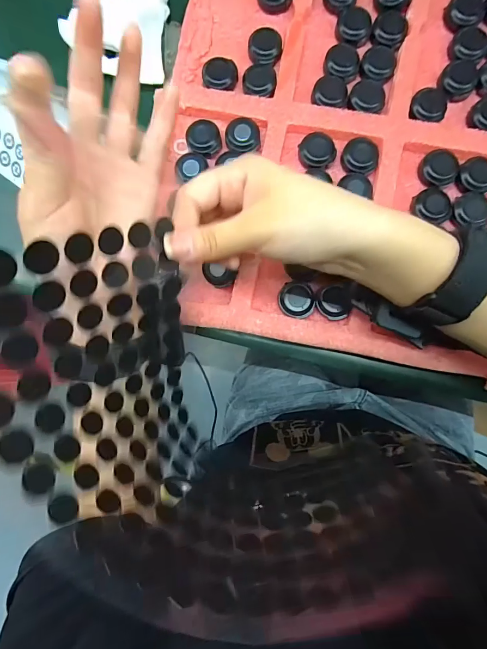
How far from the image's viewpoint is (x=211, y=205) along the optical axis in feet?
0.61

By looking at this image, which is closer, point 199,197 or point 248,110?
point 199,197

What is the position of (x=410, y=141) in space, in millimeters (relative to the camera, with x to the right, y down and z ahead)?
(139, -152, 288)

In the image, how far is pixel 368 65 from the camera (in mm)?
297

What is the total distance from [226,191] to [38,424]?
0.452 feet

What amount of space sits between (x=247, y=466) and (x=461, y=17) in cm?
42.5

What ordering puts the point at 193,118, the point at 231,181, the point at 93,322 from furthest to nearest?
the point at 193,118 → the point at 231,181 → the point at 93,322

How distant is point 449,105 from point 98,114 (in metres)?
0.29

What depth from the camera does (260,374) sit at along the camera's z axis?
1.603 ft

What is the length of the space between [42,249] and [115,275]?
0.118 ft

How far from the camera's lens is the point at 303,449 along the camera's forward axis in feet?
1.04

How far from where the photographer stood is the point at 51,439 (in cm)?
13.2

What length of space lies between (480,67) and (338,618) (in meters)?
0.41

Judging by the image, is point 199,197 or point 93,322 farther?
point 199,197

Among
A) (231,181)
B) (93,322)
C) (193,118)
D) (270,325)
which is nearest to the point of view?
(93,322)

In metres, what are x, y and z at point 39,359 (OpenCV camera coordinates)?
(-0.076, 0.013, 0.129)

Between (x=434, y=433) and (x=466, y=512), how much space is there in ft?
1.01

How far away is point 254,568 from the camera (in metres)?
0.16

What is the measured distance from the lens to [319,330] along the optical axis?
276mm

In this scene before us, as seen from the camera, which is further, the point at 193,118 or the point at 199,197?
the point at 193,118

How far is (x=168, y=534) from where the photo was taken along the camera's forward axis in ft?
0.52

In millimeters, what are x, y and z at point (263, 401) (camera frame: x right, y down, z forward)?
(26, 99, 446)

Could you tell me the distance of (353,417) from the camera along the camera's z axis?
38.4cm
